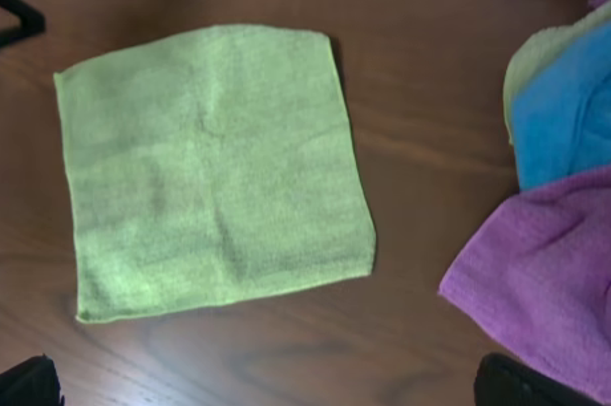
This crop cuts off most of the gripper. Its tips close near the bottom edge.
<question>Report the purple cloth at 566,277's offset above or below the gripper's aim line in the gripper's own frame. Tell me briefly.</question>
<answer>The gripper should go 0.093 m down.</answer>
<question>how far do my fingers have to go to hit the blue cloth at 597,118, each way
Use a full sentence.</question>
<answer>The move is 0.266 m right, 0.012 m up and 0.276 m forward.</answer>
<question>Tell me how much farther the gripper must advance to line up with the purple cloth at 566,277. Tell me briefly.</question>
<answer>It's 0.207 m.</answer>
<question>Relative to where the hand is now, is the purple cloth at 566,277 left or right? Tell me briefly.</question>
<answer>For the purple cloth at 566,277, it's right.</answer>
